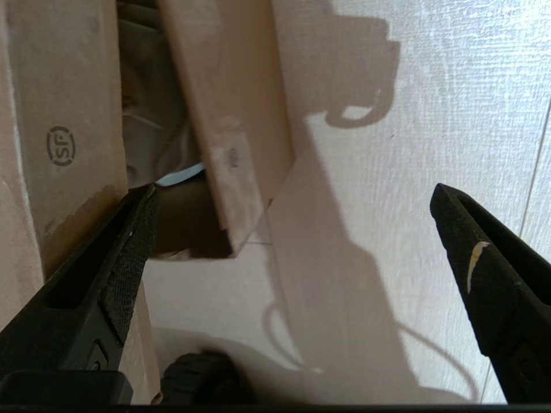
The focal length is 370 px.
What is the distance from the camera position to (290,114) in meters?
0.254

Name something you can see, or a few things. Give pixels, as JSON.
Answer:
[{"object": "shoe", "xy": [154, 132]}]

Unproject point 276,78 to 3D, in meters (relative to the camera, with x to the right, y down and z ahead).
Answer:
(0.000, -0.081, 0.234)

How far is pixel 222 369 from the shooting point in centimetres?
45.1

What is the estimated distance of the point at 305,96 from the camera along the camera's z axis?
0.246 meters

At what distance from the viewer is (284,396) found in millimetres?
452

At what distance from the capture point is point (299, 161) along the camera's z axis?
0.887ft

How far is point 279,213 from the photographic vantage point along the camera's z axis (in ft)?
0.993

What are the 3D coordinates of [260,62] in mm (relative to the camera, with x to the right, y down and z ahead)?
(-9, -83, 213)

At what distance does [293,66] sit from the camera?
9.42 inches

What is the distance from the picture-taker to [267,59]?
0.222 metres
